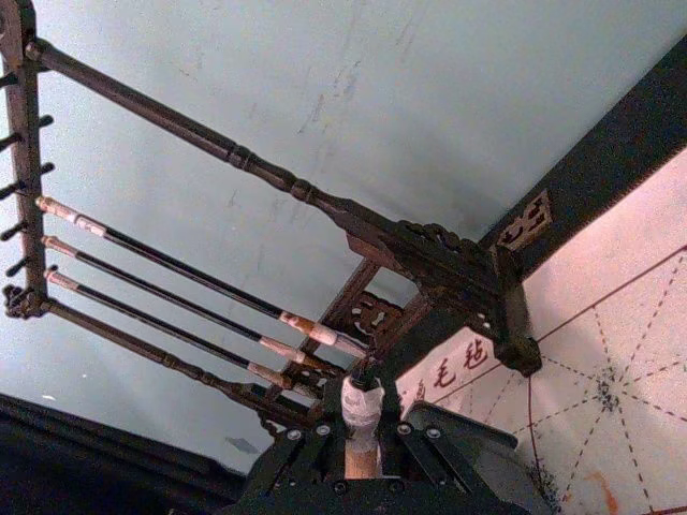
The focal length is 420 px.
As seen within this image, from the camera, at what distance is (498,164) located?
13.14 inches

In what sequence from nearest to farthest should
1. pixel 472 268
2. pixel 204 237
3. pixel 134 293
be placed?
1. pixel 472 268
2. pixel 204 237
3. pixel 134 293

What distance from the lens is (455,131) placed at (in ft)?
1.060

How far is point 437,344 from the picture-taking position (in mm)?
359

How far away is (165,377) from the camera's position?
71.3 centimetres

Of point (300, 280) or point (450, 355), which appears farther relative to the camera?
point (300, 280)

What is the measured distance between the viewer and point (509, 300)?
0.264 meters

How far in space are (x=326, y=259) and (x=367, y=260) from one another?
0.579 feet

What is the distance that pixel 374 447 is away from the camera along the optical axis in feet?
0.517

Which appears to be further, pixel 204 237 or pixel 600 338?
pixel 204 237

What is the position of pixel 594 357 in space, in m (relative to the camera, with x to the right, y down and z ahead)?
(0.123, 0.048, 0.203)

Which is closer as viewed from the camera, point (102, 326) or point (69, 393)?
point (102, 326)

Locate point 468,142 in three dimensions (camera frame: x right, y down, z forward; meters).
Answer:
(0.099, -0.090, 0.327)

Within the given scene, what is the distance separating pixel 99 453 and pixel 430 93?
975mm

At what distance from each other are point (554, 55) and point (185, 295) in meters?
0.458

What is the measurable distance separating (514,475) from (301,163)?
0.920ft

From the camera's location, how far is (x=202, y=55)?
322 mm

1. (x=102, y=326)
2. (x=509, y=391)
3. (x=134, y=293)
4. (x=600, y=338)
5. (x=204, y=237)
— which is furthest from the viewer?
(x=134, y=293)

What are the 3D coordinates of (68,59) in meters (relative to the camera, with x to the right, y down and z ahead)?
(-0.150, -0.109, 0.231)

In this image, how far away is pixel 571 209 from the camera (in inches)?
10.79

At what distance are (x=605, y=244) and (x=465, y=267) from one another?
7.8cm

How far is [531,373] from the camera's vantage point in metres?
0.238

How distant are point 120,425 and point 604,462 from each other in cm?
96.8
